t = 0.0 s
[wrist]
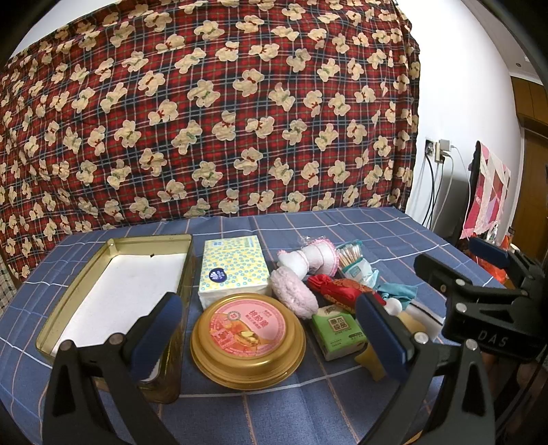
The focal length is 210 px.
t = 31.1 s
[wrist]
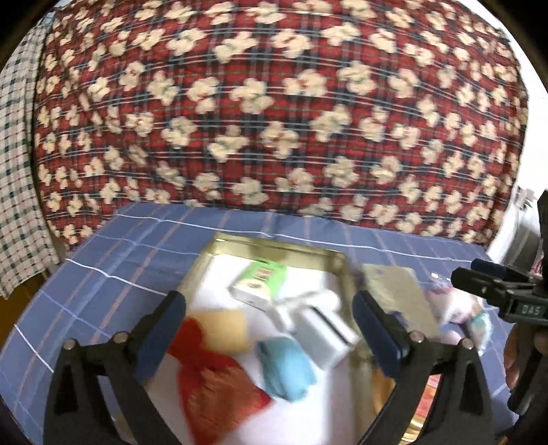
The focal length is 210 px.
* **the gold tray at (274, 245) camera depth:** 12.1 inches
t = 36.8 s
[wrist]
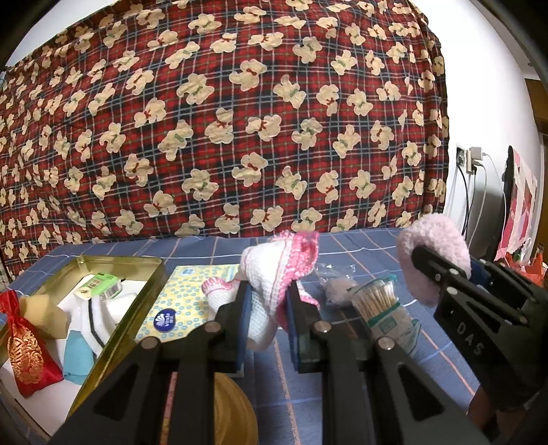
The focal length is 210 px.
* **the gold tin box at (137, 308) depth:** 7.0 inches
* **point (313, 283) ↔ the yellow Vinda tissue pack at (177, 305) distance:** 7.9 inches
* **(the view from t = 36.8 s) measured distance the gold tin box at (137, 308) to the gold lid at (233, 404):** 5.8 inches
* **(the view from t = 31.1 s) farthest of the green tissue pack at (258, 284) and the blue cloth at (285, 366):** The green tissue pack
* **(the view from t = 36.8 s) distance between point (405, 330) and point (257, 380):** 5.8 inches
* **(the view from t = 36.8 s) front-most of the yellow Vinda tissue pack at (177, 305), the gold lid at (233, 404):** The gold lid
